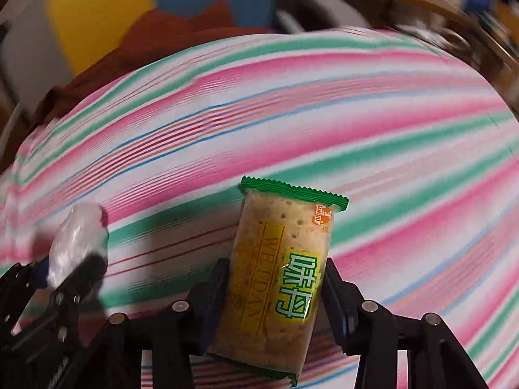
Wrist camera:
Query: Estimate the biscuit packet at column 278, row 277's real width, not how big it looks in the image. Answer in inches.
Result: around 1.7 inches
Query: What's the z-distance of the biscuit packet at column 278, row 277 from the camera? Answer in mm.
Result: around 95 millimeters
